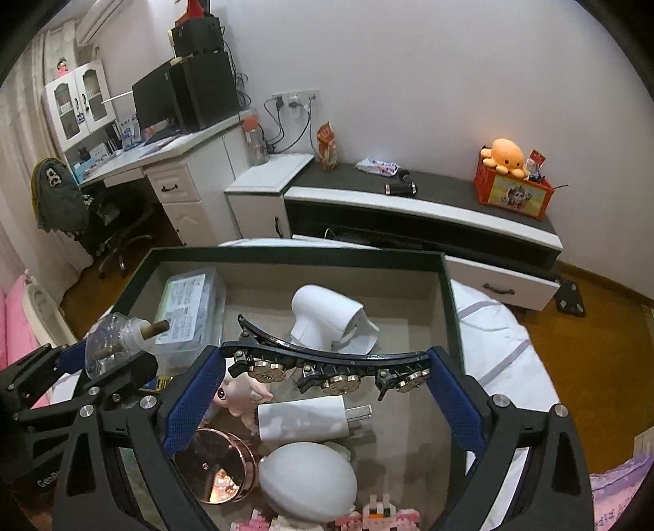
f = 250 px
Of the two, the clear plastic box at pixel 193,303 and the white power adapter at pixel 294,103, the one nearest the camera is the clear plastic box.
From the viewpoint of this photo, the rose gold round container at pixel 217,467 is 9.1 cm away.
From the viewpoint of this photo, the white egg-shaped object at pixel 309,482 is 7.8 cm away.
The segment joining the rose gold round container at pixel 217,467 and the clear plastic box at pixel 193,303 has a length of 13.7 cm.
